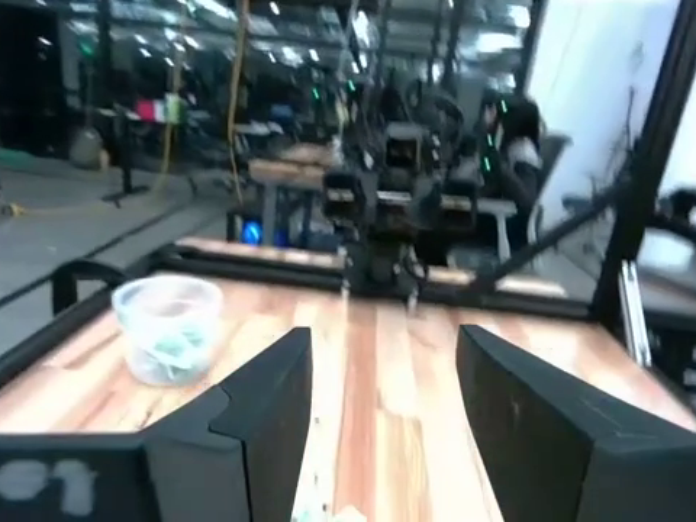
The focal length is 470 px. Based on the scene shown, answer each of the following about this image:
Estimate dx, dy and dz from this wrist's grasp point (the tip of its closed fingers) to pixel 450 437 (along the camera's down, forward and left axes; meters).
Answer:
(0.149, 0.338, -0.088)

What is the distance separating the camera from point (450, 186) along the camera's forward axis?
21.95 inches

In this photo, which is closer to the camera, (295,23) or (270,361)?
(270,361)

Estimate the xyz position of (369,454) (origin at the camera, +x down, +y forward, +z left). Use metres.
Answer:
(0.171, 0.412, -0.019)

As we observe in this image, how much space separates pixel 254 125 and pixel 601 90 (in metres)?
2.77

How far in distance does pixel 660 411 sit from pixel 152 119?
3.88m

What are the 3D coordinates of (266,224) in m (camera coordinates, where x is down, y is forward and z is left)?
(-0.153, 1.959, 0.341)

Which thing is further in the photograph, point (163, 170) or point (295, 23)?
point (163, 170)

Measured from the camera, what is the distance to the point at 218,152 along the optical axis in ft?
12.59

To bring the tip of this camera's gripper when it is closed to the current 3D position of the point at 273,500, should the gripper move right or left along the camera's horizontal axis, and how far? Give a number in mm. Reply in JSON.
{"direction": "left", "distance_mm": 21}

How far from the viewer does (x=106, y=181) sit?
4512mm

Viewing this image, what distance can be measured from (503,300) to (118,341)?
56.3cm

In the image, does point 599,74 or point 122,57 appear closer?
point 599,74

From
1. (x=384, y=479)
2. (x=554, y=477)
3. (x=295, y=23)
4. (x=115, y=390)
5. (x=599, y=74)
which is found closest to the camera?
(x=554, y=477)

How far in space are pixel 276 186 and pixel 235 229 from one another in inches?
30.22

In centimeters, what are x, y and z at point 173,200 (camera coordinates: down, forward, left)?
(-54.4, 425.0, 158.4)

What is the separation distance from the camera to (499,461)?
0.09 meters

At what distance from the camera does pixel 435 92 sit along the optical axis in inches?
25.21

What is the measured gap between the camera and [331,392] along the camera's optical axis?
495 mm

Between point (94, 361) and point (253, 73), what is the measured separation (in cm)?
426.5

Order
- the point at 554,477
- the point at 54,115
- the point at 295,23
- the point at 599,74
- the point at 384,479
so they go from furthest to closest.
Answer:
the point at 54,115 → the point at 295,23 → the point at 599,74 → the point at 384,479 → the point at 554,477

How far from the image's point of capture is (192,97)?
3768mm

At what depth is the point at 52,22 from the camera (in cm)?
432.5

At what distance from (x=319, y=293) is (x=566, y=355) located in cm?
36.6

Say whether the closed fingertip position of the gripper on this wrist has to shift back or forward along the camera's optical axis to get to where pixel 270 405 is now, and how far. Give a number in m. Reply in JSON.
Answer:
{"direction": "back", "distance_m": 0.042}

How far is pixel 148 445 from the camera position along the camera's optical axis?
35 millimetres

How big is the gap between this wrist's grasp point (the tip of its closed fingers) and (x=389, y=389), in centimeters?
42.3
